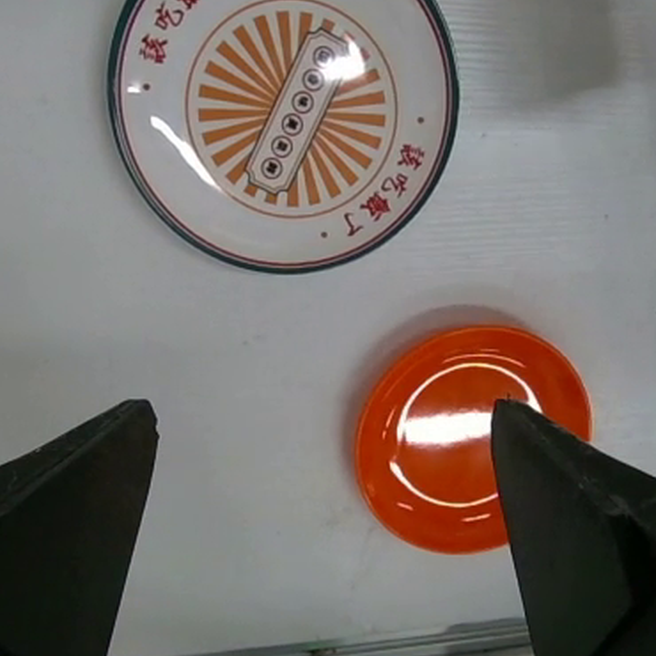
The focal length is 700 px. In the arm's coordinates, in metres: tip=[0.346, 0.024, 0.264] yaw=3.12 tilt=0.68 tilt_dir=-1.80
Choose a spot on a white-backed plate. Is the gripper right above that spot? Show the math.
White-backed plate: at (282, 84)
Spot straight below the gripper: (266, 273)
Gap right in the picture ≈ 0.012 m
Gap up in the picture ≈ 0.097 m
Picture right, in the arm's axes = (cos(yaw), sin(yaw)) = (cos(3.12), sin(3.12)) = (-1.000, 0.022)
Picture up, in the arm's axes = (-sin(yaw), cos(yaw)) = (-0.022, -1.000)
Move = gap right · picture right + gap up · picture up = 0.012 · (-1.000, 0.022) + 0.097 · (-0.022, -1.000) = (-0.014, -0.097) m
Goal = tip + move = (0.346, 0.024) + (-0.014, -0.097) = (0.332, -0.073) m
Length of the move = √((-0.014)² + (-0.097)²) = 0.098 m
Lined up (within 0.02 m)? 0.098 ≥ 0.02, so no
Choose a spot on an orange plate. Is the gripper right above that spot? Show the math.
Orange plate: at (424, 470)
Spot straight below the gripper: (266, 273)
Gap right in the picture ≈ 0.094 m
Gap up in the picture ≈ -0.128 m
Picture right, in the arm's axes = (cos(yaw), sin(yaw)) = (cos(3.12), sin(3.12)) = (-1.000, 0.022)
Picture up, in the arm's axes = (-sin(yaw), cos(yaw)) = (-0.022, -1.000)
Move = gap right · picture right + gap up · picture up = 0.094 · (-1.000, 0.022) + (-0.128) · (-0.022, -1.000) = (-0.091, 0.130) m
Goal = tip + move = (0.346, 0.024) + (-0.091, 0.130) = (0.255, 0.154) m
Length of the move = √((-0.091)² + 0.130²) = 0.159 m
Lined up (within 0.02 m)? 0.159 ≥ 0.02, so no
